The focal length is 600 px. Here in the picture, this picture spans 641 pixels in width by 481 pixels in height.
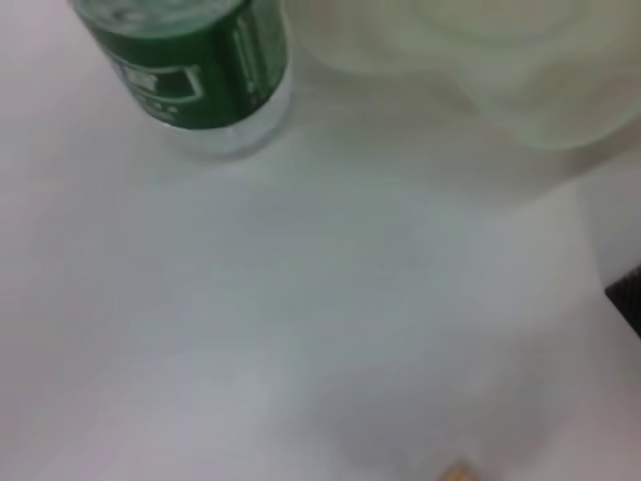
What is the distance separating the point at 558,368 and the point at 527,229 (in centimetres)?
5.1

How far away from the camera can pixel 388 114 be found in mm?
240

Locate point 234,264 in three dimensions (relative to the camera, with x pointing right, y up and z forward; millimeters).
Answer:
(-34, -8, 226)

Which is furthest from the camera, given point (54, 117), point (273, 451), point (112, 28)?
point (54, 117)

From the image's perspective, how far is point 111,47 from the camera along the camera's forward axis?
172 mm

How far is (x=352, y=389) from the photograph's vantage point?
21.3 cm

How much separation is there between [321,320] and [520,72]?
124mm

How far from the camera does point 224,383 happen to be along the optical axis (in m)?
0.215

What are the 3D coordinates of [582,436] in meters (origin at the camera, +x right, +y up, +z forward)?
(0.086, -0.066, 0.207)

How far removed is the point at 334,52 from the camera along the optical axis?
0.246 metres

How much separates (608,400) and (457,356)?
5.3 centimetres

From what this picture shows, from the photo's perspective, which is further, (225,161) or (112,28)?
(225,161)

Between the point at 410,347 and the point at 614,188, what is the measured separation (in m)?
0.098

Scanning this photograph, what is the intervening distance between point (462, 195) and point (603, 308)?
64mm

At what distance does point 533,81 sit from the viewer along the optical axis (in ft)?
0.781

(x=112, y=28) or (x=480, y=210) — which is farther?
(x=480, y=210)

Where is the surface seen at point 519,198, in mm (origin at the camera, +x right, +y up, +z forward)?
(72, 16, 230)

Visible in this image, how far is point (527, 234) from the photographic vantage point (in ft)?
0.741

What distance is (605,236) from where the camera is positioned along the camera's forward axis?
8.86 inches

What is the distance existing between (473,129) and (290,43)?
0.268ft

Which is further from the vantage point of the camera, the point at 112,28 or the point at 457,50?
the point at 457,50

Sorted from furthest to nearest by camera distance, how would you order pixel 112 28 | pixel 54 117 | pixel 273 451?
pixel 54 117, pixel 273 451, pixel 112 28

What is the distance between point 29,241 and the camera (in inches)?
9.07
